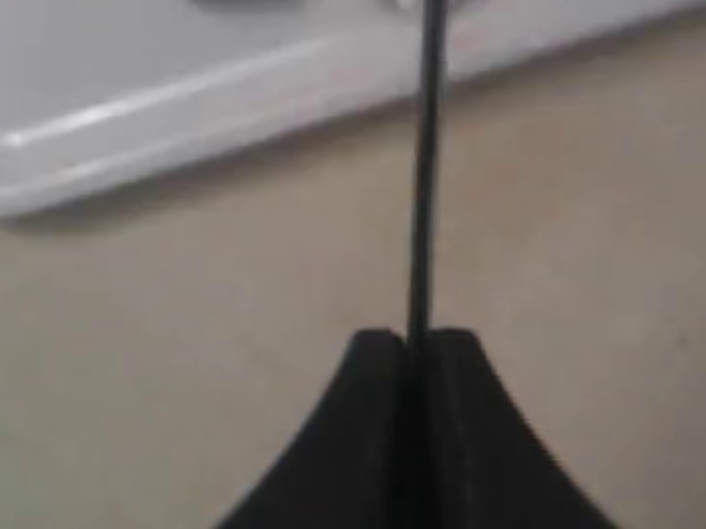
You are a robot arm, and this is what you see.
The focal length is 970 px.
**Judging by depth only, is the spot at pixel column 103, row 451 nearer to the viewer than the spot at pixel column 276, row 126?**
no

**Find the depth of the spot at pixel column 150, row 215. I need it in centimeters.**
23.4cm

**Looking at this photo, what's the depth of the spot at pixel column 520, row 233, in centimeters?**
22.4cm

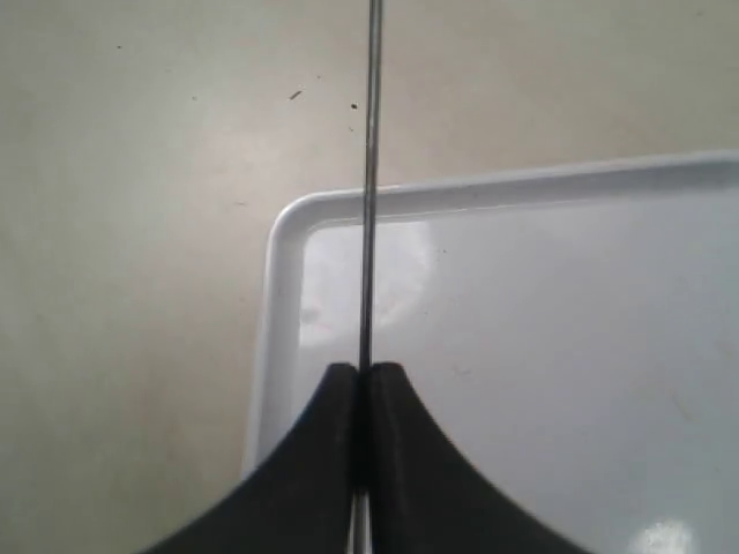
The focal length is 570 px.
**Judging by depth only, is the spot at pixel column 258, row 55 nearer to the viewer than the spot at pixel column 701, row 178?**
no

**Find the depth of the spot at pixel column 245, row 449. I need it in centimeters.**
27.2cm

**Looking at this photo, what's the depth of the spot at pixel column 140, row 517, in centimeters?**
27.7cm

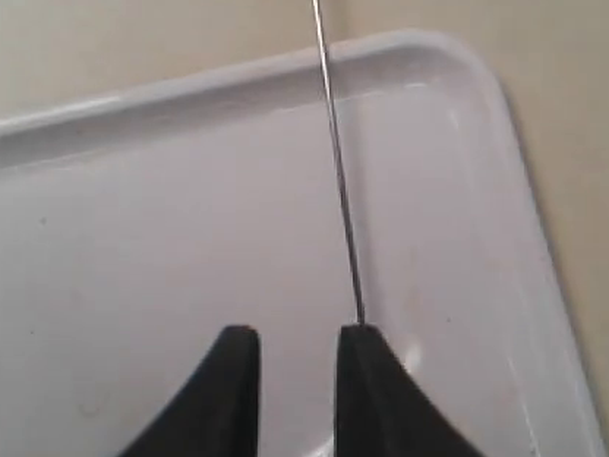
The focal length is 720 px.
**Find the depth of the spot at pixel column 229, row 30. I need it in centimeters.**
25.7cm

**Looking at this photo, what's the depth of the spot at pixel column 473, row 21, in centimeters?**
25.9cm

